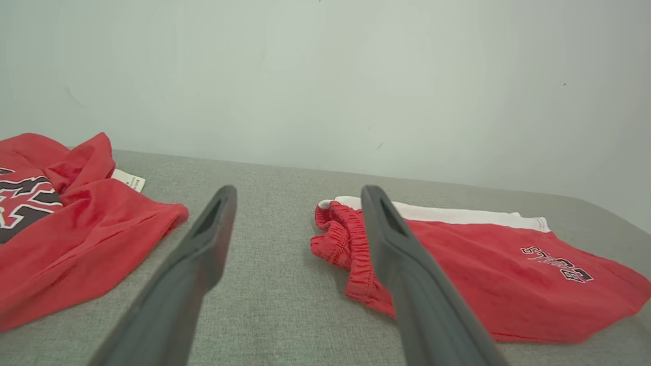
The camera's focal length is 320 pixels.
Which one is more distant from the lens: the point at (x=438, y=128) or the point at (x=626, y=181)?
point at (x=626, y=181)
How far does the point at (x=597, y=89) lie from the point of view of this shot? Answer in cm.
69.5
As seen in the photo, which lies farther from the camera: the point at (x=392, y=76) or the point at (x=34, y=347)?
point at (x=392, y=76)
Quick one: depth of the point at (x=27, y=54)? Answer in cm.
42.3
